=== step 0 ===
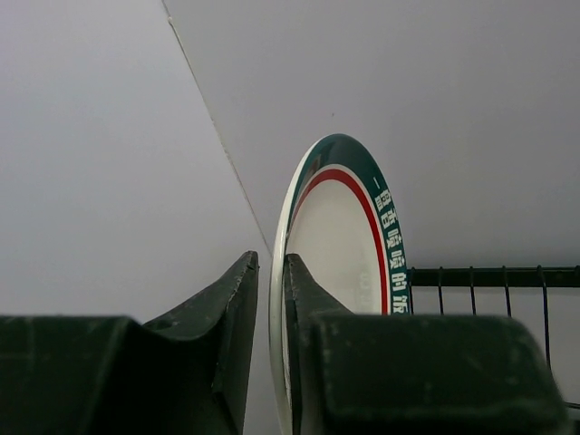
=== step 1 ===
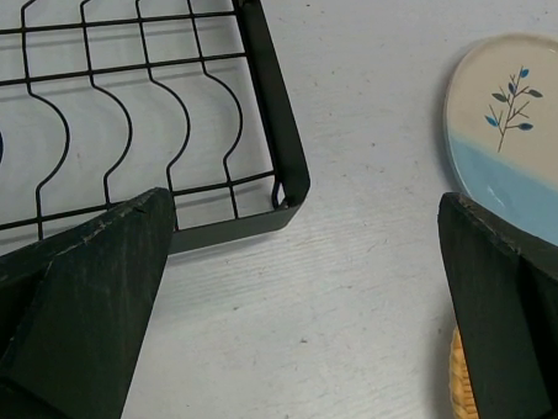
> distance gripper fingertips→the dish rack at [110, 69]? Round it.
0.22m
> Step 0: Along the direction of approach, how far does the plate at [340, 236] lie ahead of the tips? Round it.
0.04m
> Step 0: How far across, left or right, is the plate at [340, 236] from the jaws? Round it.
right: 0.04m
